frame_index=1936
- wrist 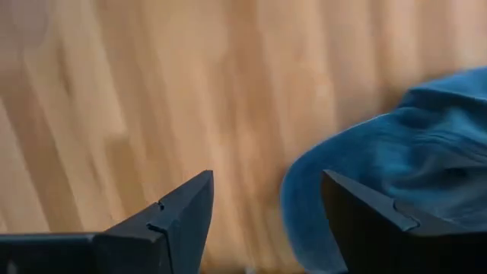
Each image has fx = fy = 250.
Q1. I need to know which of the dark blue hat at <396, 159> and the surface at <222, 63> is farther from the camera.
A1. surface at <222, 63>

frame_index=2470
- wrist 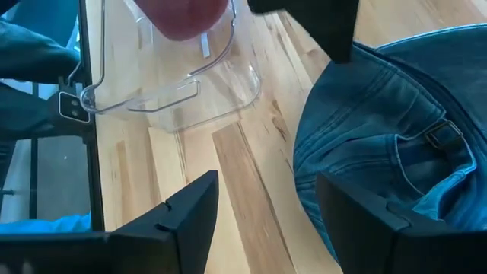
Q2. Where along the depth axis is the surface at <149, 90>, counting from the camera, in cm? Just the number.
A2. 36.0

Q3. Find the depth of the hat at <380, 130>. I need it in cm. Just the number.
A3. 21.8

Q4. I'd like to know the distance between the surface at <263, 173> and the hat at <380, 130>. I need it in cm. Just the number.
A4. 12.2

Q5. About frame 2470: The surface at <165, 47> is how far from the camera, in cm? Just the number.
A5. 37.3

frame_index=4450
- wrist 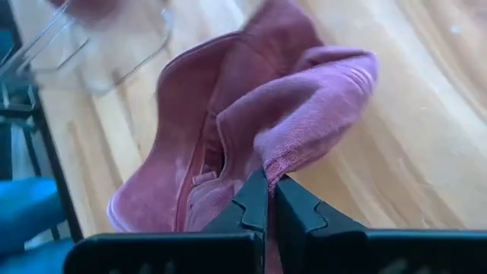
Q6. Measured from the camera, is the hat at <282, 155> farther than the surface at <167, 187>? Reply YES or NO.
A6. NO.

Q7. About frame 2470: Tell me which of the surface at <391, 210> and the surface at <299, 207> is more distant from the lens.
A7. surface at <299, 207>

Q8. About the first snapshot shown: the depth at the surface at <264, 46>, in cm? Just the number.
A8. 24.4

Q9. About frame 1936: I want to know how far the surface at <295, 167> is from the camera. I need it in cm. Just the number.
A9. 25.3

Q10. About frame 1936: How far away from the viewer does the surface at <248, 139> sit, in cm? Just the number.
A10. 26.1

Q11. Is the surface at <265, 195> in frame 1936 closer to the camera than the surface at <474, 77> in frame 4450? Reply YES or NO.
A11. NO.

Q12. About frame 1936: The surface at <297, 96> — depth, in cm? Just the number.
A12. 25.0

